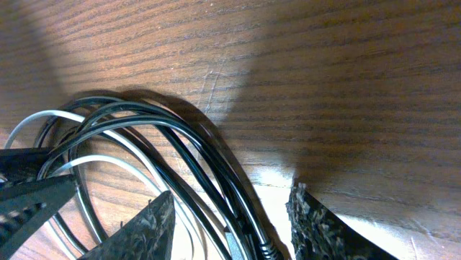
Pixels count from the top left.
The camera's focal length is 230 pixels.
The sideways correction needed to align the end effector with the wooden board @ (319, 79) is 3.1 centimeters right.
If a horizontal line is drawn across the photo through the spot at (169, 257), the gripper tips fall above it.
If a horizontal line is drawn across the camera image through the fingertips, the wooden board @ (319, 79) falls above it.
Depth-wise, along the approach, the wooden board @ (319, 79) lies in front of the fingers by 0.7 centimeters.
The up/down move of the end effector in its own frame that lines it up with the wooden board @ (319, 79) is 5.4 centimeters up.
